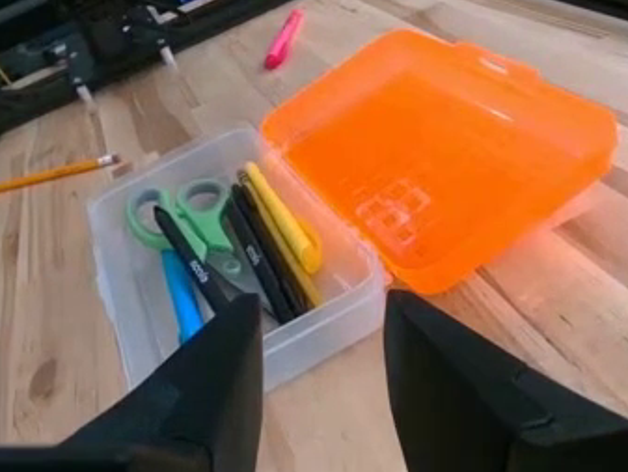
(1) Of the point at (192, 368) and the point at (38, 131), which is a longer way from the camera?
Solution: The point at (38, 131) is deeper.
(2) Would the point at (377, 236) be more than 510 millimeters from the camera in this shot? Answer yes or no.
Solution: No
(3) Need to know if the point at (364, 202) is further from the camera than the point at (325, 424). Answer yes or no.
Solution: Yes
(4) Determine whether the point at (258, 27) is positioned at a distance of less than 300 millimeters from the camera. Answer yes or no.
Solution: No
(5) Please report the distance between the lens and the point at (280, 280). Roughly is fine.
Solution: It's about 332 millimeters away.
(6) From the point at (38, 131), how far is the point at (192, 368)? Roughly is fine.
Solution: Around 659 millimeters, point to point.
